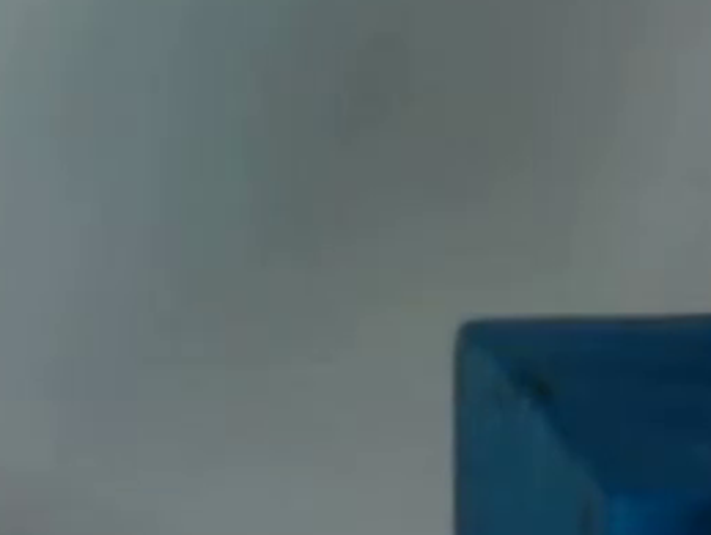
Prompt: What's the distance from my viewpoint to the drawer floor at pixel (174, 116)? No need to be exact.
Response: 301 millimetres

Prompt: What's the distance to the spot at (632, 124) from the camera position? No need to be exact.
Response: 303 millimetres

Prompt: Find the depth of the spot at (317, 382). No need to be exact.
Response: 292 millimetres

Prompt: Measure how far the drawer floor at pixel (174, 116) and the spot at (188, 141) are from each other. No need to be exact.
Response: 5 millimetres

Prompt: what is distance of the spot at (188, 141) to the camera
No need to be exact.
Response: 300 millimetres

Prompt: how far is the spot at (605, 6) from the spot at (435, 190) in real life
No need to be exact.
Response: 46 millimetres

